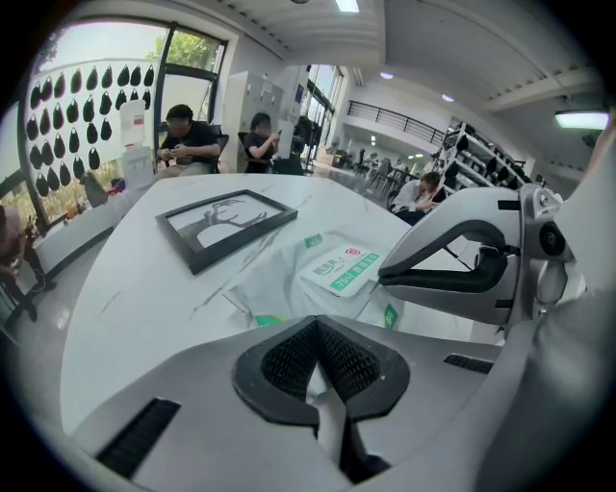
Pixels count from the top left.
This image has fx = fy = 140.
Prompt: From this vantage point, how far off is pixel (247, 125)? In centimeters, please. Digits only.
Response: 167.3

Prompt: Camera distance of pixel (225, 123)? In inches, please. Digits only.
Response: 62.8

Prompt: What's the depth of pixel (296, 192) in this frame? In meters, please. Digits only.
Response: 0.413

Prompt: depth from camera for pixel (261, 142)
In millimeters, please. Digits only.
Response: 1567

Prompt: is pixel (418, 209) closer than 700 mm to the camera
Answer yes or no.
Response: No

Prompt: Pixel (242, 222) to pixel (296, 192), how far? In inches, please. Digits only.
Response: 9.4

